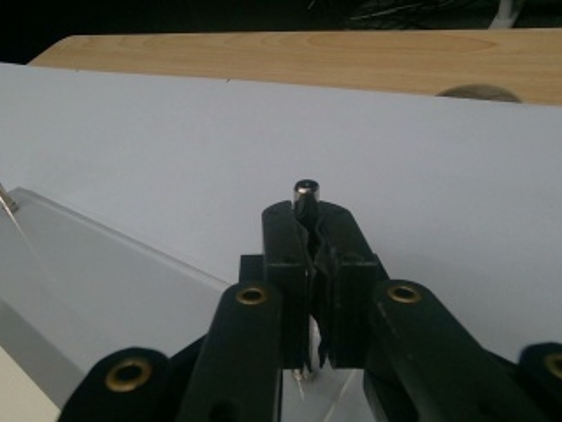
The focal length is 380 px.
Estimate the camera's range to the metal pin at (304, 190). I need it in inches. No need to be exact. 4 inches
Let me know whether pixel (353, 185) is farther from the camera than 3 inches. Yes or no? yes
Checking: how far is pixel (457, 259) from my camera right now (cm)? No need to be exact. 14 centimeters
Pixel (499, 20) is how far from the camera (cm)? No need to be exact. 134 centimeters
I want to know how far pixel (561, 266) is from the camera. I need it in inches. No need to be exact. 5 inches
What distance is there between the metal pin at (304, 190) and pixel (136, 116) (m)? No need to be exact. 0.22 meters
